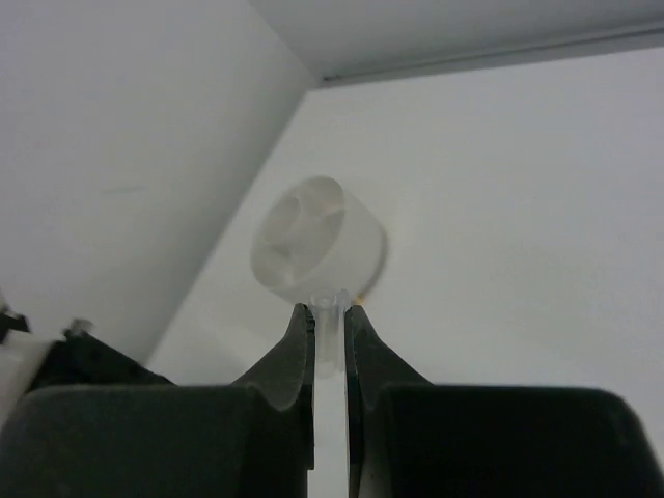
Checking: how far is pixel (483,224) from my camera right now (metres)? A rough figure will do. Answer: 0.43 metres
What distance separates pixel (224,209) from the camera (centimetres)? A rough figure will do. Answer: 84 centimetres
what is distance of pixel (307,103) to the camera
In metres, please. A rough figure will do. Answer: 0.80 metres
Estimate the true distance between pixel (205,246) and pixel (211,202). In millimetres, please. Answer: 90 millimetres
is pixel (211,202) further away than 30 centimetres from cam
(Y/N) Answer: Y
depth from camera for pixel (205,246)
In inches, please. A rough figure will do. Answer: 33 inches
